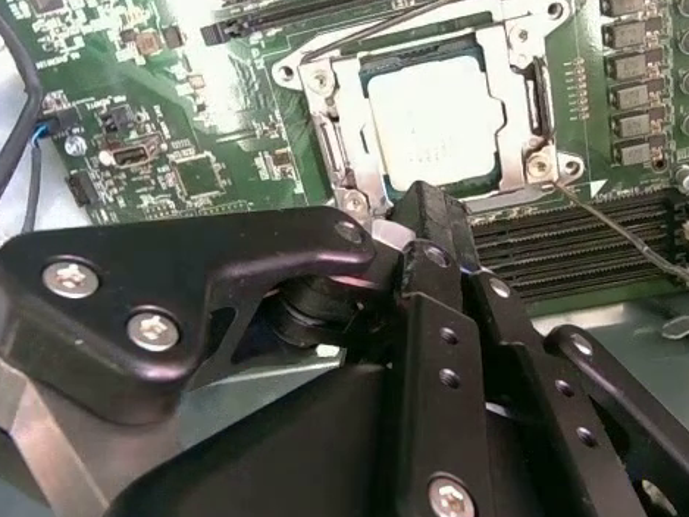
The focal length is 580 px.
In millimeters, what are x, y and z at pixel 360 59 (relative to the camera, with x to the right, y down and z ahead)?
(6, -69, 199)

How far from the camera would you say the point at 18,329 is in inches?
2.69

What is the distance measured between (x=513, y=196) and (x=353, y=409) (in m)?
0.160

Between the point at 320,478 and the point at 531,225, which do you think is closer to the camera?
the point at 320,478

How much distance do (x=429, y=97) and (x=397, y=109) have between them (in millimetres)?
12

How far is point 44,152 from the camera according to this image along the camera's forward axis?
251 millimetres

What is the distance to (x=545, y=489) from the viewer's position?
0.253ft

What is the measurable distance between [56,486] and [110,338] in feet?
0.059

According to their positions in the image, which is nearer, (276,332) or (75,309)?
(75,309)

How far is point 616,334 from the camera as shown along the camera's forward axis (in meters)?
0.229

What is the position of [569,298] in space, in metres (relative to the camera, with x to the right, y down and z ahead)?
(0.095, 0.017, 0.238)

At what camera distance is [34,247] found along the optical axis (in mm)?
75

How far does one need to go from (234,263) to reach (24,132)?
0.151 metres

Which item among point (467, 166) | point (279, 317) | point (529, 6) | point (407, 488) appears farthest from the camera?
point (467, 166)

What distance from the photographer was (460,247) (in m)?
0.139

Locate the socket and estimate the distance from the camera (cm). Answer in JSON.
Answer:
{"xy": [429, 105], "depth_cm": 20.0}

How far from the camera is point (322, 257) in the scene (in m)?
0.104

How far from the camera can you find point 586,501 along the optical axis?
7.0 cm
